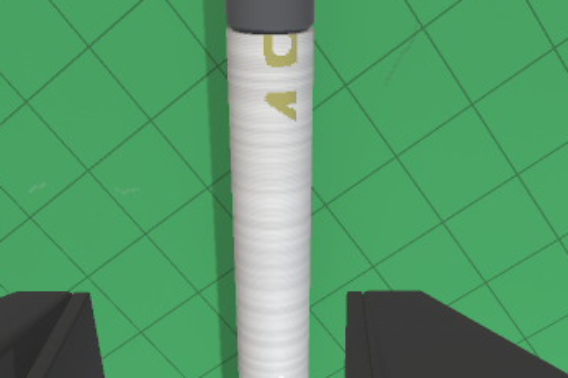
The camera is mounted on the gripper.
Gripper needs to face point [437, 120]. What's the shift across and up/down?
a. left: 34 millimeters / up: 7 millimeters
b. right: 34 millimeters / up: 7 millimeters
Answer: b.
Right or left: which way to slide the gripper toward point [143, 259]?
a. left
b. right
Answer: a.
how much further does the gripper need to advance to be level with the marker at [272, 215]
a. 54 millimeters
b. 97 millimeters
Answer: a.
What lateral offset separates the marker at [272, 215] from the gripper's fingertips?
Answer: Right: 3 millimeters
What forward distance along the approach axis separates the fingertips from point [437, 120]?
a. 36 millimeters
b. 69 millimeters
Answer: b.
